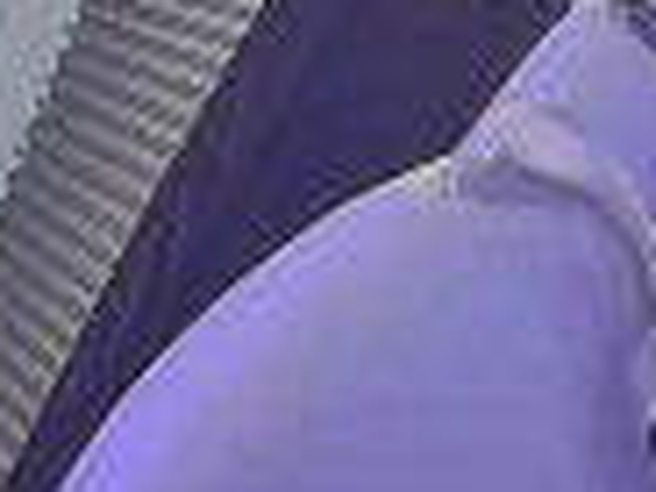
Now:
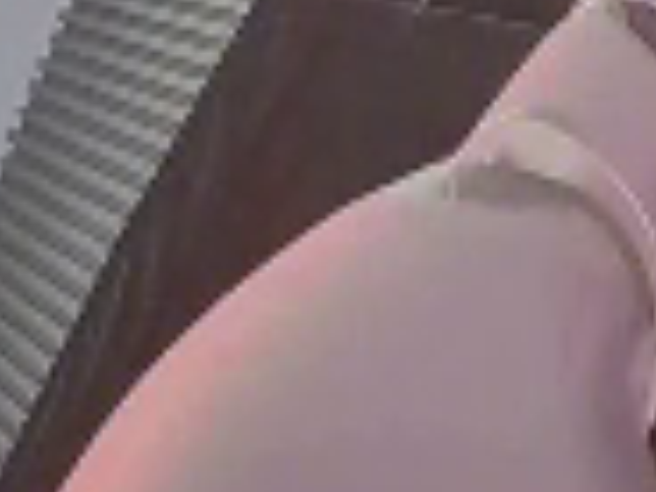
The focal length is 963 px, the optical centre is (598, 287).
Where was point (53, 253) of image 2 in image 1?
[79, 218]
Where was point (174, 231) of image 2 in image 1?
[202, 201]
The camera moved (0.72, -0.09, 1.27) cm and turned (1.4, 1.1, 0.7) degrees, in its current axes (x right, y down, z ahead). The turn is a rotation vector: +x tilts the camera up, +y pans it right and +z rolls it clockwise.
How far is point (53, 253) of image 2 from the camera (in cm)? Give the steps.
In image 1: (79, 218)
Lens distortion: too large to triangulate
Estimated depth: about 119.8 cm
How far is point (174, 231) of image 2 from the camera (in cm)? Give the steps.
In image 1: (202, 201)
Lens distortion: too large to triangulate
Estimated depth: about 103.1 cm
